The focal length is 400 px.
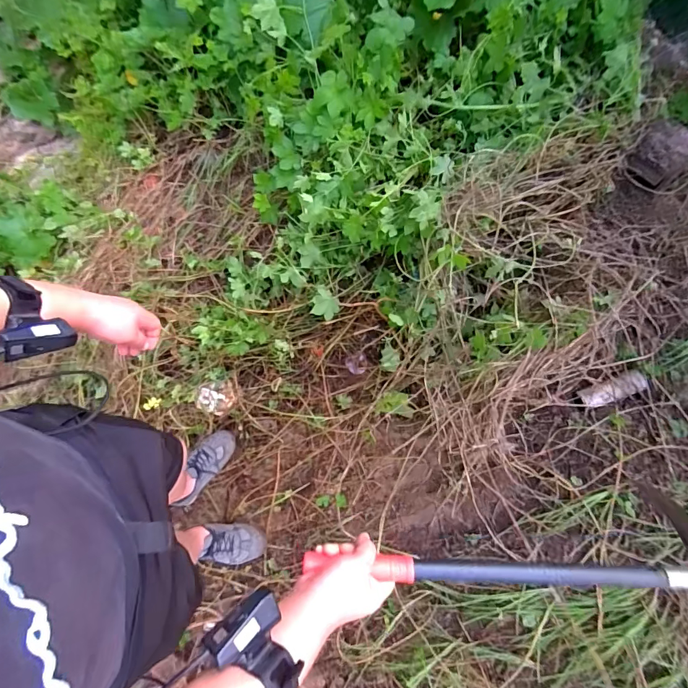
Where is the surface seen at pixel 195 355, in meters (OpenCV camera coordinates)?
(-0.465, 0.036, 1.257)

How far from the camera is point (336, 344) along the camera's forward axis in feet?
3.604

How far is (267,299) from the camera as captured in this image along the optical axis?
121.9cm

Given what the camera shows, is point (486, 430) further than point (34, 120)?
No

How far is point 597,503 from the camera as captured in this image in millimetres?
922

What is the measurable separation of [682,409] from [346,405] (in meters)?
0.840

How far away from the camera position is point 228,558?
1104 millimetres

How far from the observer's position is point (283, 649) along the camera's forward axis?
1.252ft

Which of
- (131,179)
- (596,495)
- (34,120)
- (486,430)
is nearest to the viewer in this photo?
(486,430)

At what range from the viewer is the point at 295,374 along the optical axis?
1.174 m

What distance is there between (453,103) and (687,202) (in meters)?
0.754

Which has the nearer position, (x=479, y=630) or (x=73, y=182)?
(x=479, y=630)

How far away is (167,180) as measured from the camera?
145.1 centimetres

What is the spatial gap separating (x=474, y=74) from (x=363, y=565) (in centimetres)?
112.2

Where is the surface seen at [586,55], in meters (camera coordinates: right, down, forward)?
(0.691, -0.820, 1.139)

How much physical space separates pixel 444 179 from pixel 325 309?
17.35 inches

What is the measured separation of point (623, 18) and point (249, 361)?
4.516 feet

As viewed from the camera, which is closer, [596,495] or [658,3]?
[596,495]

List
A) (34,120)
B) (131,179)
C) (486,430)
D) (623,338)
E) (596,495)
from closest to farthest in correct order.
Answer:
1. (486,430)
2. (596,495)
3. (623,338)
4. (131,179)
5. (34,120)

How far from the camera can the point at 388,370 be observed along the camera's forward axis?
3.301 feet

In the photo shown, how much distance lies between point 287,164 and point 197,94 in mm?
503

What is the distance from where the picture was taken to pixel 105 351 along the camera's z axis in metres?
1.272

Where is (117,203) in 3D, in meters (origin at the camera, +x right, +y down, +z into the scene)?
(-0.828, -0.512, 1.461)
